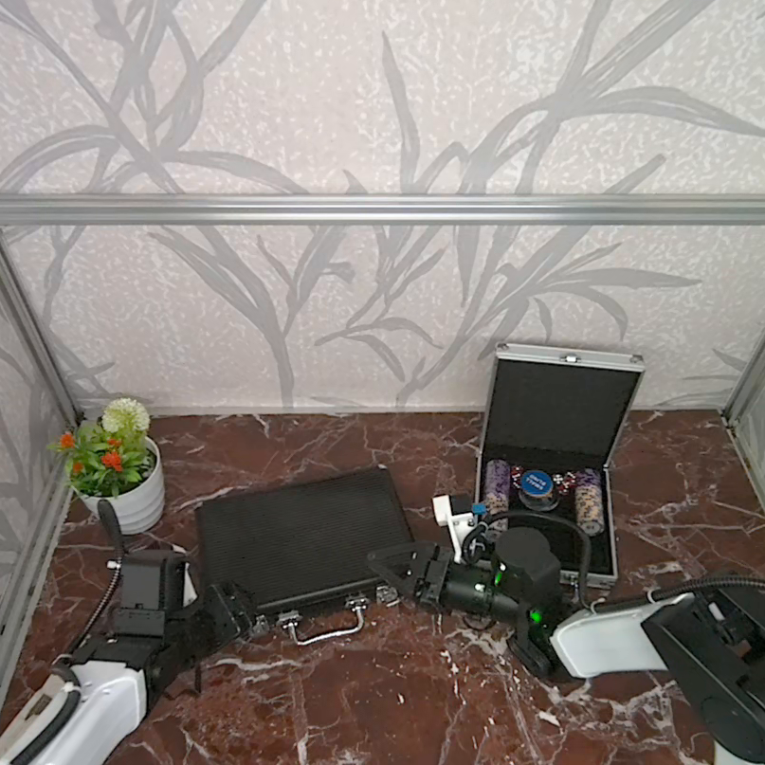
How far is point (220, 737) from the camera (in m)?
0.87
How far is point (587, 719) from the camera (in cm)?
88.8
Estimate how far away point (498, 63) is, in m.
0.84
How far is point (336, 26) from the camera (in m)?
0.81
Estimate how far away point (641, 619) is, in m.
0.59
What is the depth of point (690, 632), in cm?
53.5
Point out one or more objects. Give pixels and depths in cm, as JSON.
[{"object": "black poker case", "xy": [317, 543], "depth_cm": 100.1}]
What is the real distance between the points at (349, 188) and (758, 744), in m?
0.81
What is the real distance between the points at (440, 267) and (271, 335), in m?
0.30
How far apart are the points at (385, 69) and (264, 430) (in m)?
0.59
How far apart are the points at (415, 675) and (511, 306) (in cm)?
59.2
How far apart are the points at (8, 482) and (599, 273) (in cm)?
97.0
